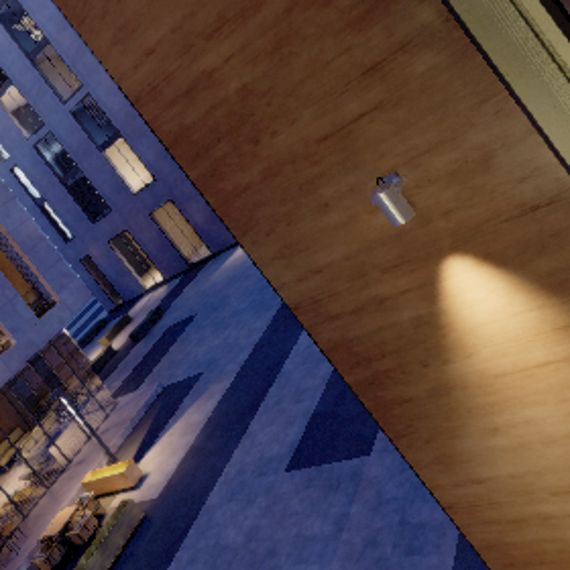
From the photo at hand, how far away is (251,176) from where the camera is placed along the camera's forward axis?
183 inches

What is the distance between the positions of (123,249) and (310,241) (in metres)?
38.5

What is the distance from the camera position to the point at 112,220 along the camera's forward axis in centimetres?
3505

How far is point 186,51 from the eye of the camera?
4.23 meters

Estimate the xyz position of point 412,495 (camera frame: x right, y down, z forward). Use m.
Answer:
(1.73, 2.88, 10.55)

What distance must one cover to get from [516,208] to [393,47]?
3.95 ft

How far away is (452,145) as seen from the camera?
396cm

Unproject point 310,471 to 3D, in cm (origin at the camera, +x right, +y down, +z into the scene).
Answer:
(34, 315, 1269)

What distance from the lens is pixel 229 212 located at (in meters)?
4.91

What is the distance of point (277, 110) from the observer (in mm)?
4248

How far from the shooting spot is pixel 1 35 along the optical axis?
30.6 m

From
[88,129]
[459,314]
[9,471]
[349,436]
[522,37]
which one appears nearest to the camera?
[522,37]

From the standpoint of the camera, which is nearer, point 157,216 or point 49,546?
point 49,546

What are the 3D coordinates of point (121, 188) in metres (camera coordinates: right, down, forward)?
(-8.77, -5.23, 33.46)

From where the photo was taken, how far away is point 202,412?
59.1 feet

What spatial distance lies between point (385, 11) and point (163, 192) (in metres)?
29.8

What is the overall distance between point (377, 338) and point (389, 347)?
0.33 feet

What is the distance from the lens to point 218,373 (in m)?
19.6

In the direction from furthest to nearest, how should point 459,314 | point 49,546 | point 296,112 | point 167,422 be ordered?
1. point 167,422
2. point 49,546
3. point 459,314
4. point 296,112

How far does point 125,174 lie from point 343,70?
32.4 m

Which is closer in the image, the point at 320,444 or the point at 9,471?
the point at 320,444

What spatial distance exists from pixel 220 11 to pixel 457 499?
413 cm

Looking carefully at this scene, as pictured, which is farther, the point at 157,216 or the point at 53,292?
the point at 157,216
